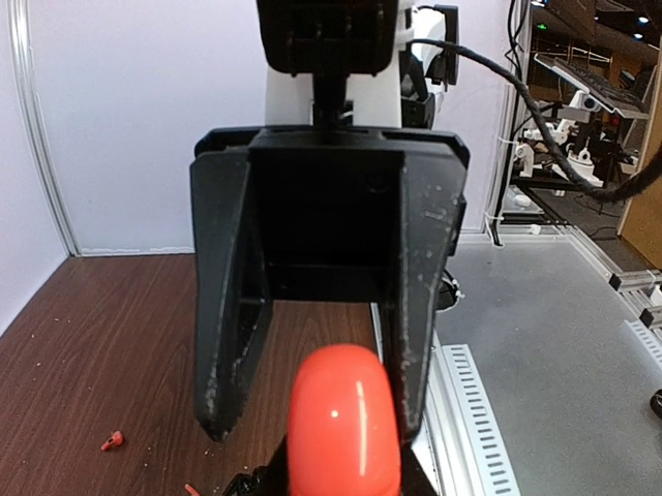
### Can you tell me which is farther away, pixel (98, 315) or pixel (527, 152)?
Pixel (527, 152).

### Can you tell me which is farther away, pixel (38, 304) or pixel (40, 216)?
Pixel (40, 216).

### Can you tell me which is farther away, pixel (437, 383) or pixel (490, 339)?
Pixel (490, 339).

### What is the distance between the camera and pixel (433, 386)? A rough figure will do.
40 cm.

